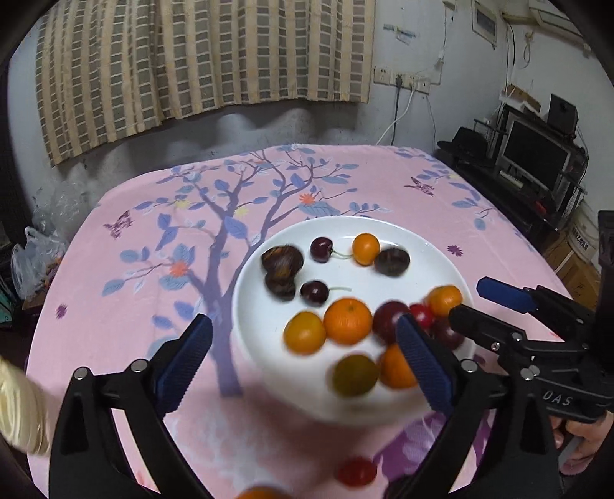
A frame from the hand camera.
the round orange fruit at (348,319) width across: 4.3 centimeters
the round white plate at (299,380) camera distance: 18.2 centimeters
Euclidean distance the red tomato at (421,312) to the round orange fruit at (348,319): 7.7 centimeters
